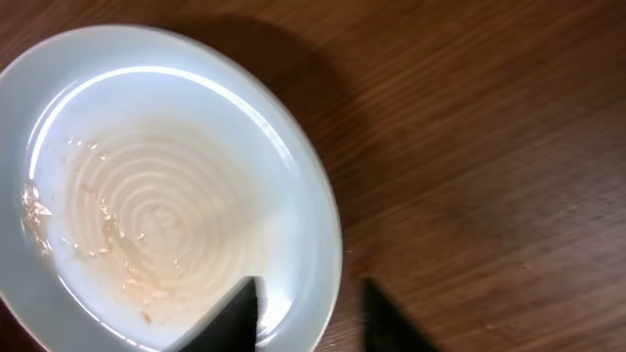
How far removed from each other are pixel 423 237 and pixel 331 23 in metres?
0.106

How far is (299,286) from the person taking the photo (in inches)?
6.15

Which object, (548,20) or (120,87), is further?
(120,87)

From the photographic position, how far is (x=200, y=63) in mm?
141

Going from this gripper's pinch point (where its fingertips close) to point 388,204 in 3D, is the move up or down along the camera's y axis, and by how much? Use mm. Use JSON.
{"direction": "up", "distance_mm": 21}

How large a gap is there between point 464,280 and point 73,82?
0.212m

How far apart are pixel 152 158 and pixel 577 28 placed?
0.651ft

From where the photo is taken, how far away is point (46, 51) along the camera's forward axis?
14.6 centimetres

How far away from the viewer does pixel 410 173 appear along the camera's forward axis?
144 mm

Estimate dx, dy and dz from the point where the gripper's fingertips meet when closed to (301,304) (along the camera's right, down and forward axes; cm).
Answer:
(-0.4, 2.9, 6.1)

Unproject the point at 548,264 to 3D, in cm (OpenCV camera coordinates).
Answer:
(10.7, 4.0, 14.1)

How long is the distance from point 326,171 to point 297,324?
3.04 inches

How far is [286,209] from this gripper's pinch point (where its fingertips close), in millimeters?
62

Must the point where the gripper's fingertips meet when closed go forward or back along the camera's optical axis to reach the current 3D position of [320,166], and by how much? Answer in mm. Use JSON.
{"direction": "forward", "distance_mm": 47}

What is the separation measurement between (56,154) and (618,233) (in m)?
0.274

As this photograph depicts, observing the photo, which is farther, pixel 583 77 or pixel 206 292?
pixel 206 292

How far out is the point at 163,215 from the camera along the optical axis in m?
0.165

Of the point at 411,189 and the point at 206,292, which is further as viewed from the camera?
the point at 206,292

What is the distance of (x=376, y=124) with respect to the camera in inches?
5.64

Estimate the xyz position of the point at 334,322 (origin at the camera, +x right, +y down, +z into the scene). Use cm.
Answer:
(1.2, 7.5, 16.2)

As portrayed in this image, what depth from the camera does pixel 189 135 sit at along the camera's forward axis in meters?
0.157

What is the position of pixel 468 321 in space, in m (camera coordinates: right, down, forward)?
(0.076, 0.070, 0.151)

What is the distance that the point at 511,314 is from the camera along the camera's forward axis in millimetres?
148

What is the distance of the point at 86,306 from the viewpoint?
0.185 m

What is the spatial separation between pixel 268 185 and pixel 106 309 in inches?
4.78
